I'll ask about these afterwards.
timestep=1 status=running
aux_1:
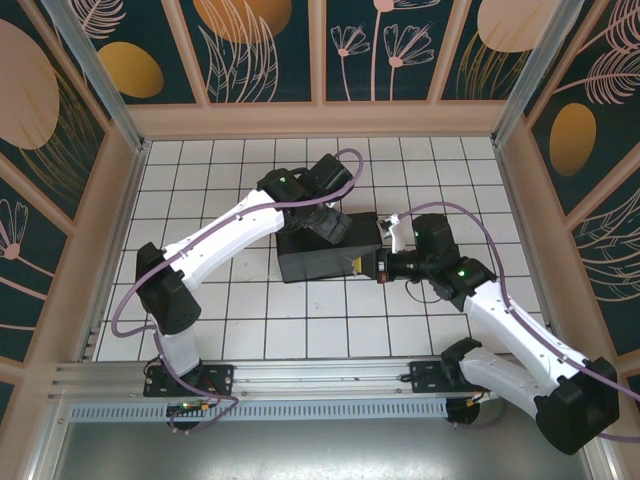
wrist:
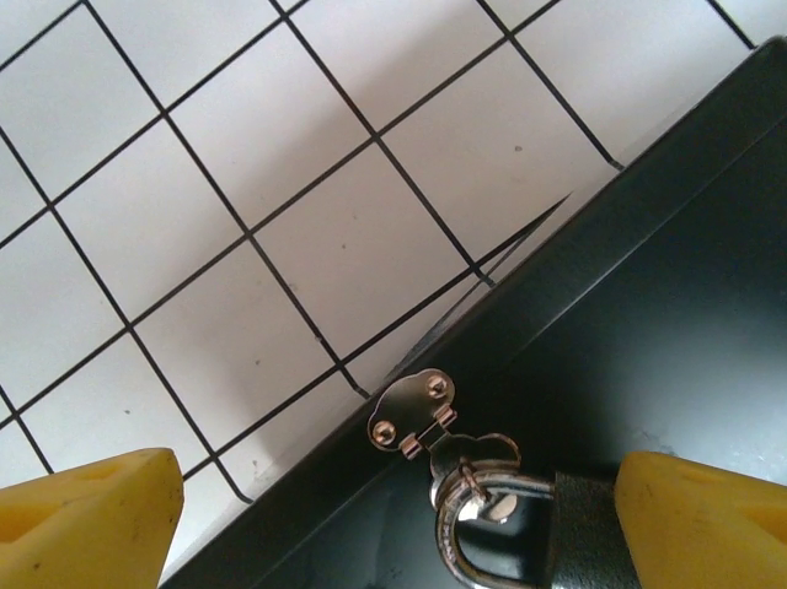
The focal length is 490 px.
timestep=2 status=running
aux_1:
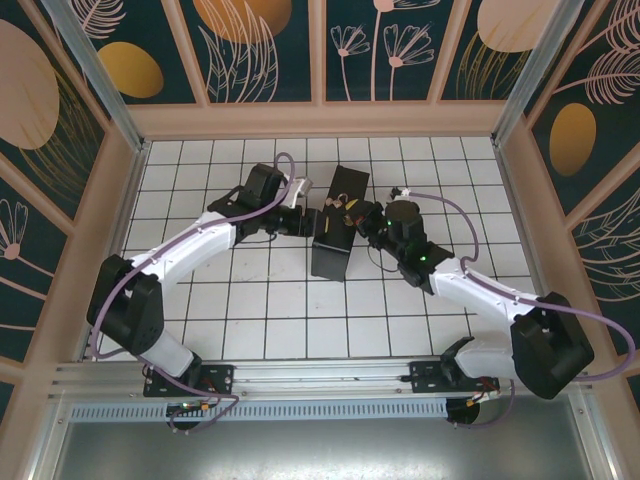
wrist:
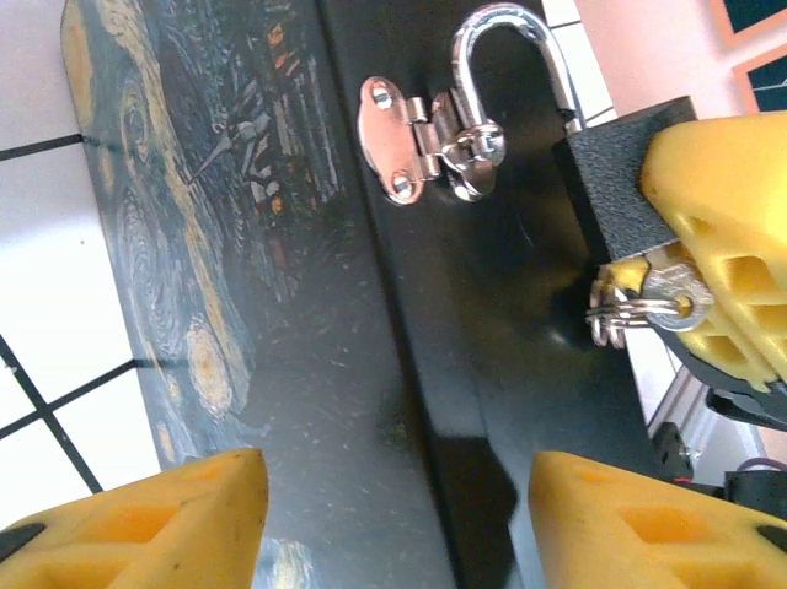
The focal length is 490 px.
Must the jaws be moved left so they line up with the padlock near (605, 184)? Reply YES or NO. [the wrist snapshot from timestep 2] NO
